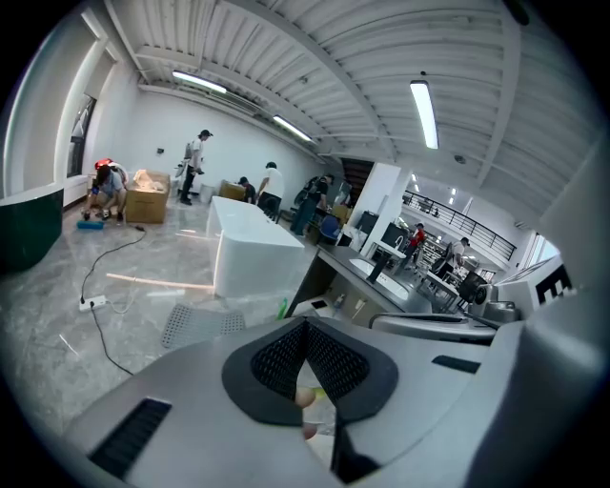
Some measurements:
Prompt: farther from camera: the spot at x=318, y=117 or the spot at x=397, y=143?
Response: spot at x=318, y=117

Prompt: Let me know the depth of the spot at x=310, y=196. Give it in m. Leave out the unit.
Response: 3.32

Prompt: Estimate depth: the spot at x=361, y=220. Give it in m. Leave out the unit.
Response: 3.72

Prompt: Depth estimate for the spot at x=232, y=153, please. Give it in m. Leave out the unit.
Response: 3.47

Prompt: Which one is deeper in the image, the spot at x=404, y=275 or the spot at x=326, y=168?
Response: spot at x=326, y=168

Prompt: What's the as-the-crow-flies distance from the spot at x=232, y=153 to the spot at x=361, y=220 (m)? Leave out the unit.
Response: 4.13

